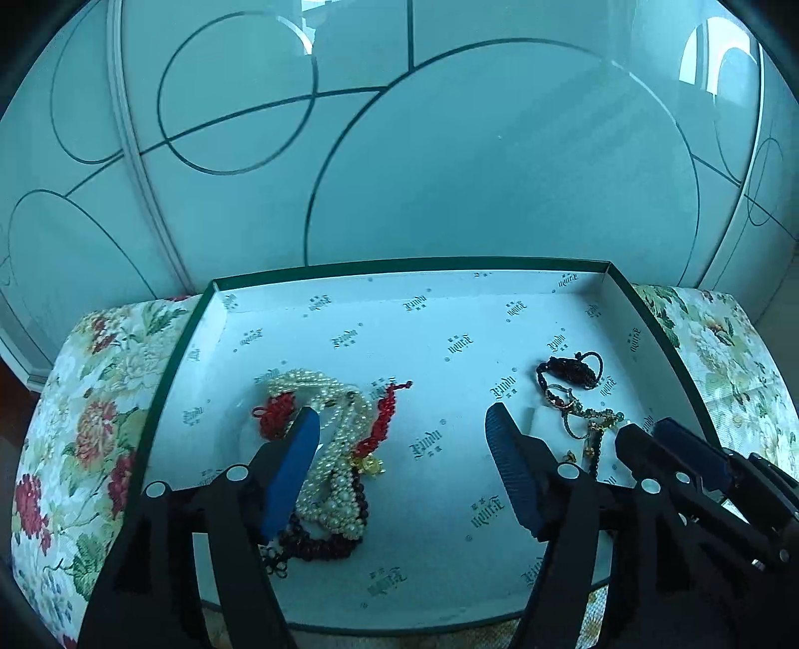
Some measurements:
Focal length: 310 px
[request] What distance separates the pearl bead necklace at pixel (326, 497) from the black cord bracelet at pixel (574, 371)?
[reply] 16.1 cm
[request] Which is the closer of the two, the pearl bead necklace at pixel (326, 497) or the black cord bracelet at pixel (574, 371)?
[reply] the pearl bead necklace
